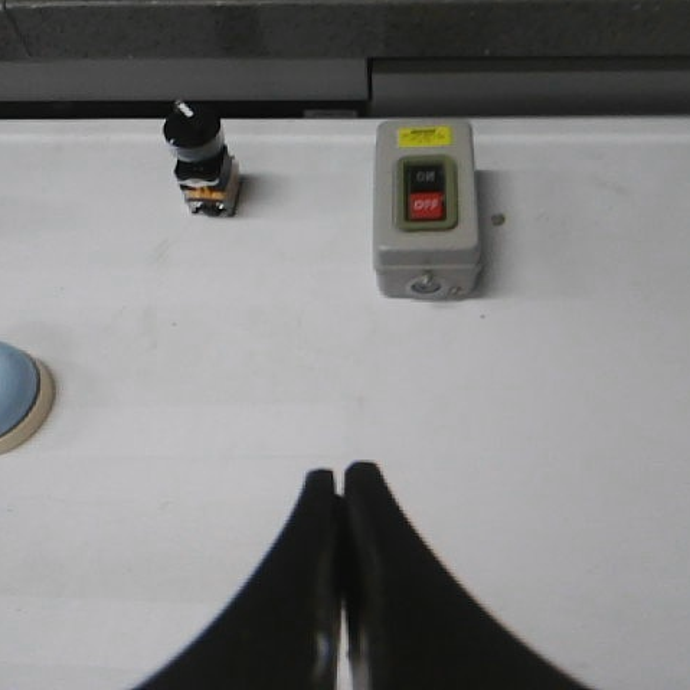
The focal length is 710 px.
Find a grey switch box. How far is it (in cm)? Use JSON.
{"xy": [425, 218], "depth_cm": 38.2}
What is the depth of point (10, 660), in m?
0.33
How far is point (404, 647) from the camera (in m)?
0.07
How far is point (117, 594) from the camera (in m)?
0.34
